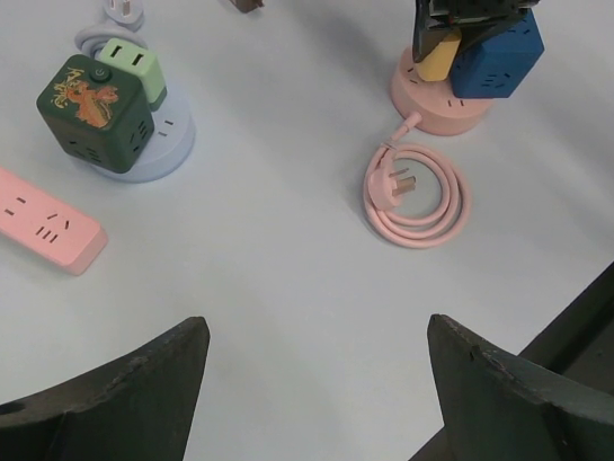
Question: Which way should a wrist camera swing, right or left, to re-center its view from the yellow plug to the dark green cube socket?
Answer: Left

Question: Two claims: the yellow plug is to the left of the dark green cube socket, or the yellow plug is to the right of the dark green cube socket, from the camera's view. Which direction appears in the false claim: left or right?
Answer: Left

